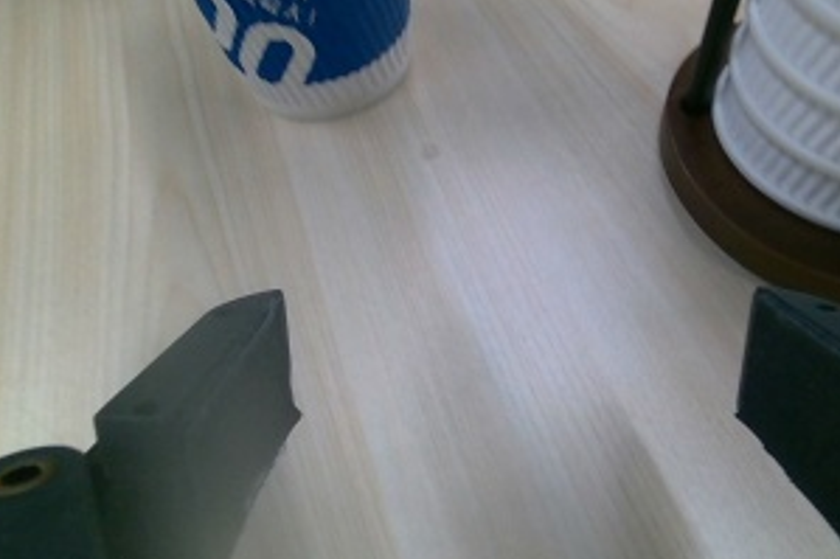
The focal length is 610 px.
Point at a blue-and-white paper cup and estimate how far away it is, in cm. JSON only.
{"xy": [304, 9], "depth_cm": 15.7}
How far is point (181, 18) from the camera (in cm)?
23.0
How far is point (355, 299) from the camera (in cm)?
16.0
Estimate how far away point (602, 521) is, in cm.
12.7
